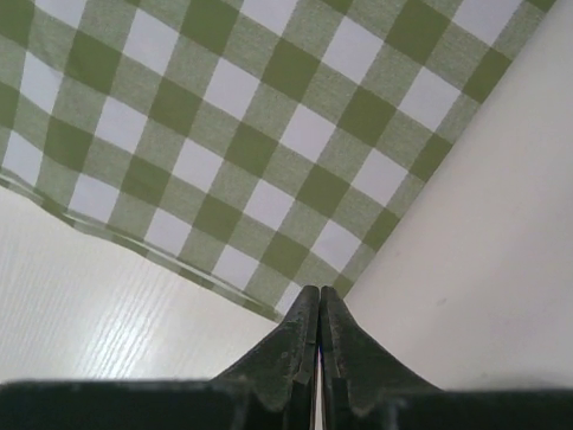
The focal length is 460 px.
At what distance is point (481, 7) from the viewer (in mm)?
227

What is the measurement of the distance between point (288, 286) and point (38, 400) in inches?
10.66

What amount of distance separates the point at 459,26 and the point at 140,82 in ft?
0.567

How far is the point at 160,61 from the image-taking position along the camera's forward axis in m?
0.260

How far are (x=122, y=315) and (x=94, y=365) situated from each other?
0.187 feet

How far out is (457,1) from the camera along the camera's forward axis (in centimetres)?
22.8

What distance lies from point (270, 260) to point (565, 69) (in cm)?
19.8

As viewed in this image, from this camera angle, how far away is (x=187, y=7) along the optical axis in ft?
0.811

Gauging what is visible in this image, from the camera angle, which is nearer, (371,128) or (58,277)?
(371,128)

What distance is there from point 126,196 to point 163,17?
0.107 m

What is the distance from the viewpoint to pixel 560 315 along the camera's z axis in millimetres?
288

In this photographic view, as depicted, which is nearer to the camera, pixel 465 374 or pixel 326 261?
pixel 326 261

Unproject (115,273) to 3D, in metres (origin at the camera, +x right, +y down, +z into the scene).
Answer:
(-0.115, 0.040, 0.320)

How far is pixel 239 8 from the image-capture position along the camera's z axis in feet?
0.800

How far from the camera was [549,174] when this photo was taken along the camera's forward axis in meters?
0.254

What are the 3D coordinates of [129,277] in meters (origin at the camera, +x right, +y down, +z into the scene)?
(-0.106, 0.043, 0.320)

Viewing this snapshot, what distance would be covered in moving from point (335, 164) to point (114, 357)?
224 millimetres

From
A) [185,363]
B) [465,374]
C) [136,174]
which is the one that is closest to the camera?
[136,174]

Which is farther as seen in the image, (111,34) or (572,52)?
(111,34)

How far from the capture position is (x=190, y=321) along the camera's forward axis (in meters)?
0.328

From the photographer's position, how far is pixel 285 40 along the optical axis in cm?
24.7

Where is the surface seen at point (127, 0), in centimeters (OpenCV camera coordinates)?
(-8.1, -11.0, 25.0)

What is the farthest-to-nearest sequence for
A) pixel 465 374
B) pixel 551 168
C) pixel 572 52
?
pixel 465 374, pixel 551 168, pixel 572 52
